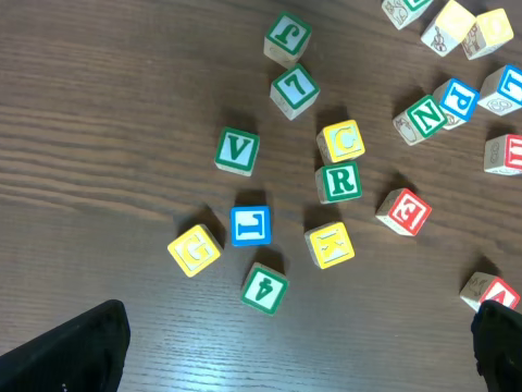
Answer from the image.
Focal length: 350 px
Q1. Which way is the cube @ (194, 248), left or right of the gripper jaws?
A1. left

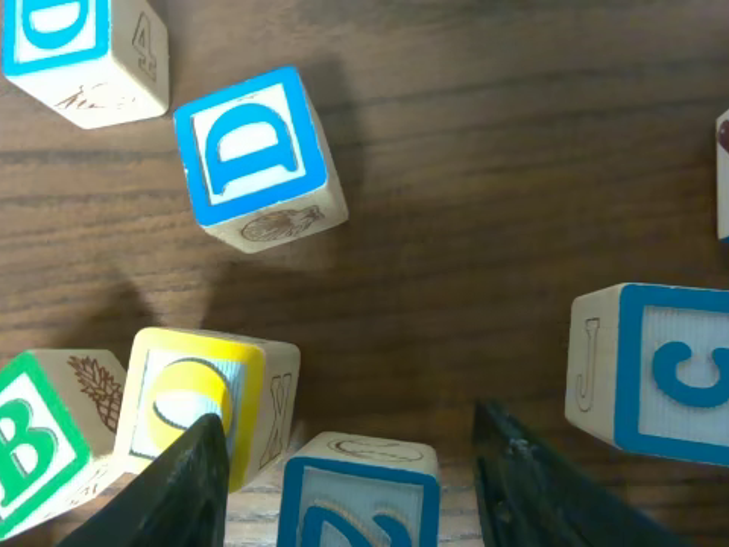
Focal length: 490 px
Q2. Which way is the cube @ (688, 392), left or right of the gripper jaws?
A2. right

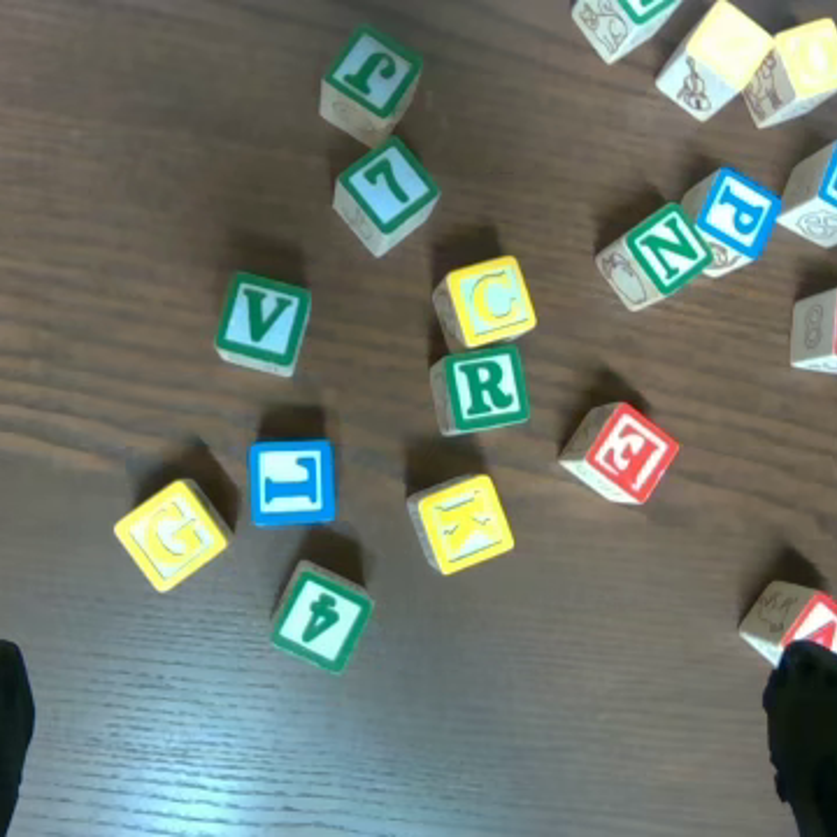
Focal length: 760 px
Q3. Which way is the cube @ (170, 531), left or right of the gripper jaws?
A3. left

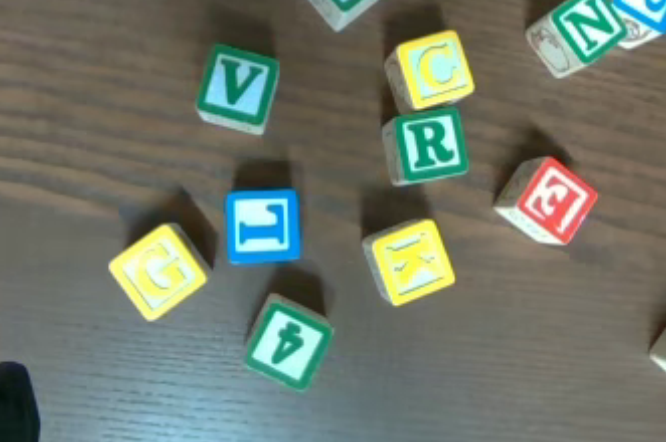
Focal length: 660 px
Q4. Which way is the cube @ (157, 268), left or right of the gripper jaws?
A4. left

